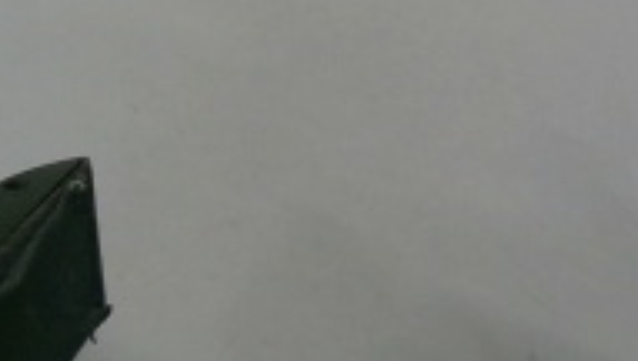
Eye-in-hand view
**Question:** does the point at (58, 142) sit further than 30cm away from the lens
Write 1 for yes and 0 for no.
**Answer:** 0

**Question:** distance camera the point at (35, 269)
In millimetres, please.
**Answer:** 78

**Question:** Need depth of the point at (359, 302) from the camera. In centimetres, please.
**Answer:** 13.2

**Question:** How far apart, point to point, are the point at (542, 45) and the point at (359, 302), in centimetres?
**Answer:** 7.4

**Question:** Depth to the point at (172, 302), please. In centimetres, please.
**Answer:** 13.1

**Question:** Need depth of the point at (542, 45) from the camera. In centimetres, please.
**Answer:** 16.1

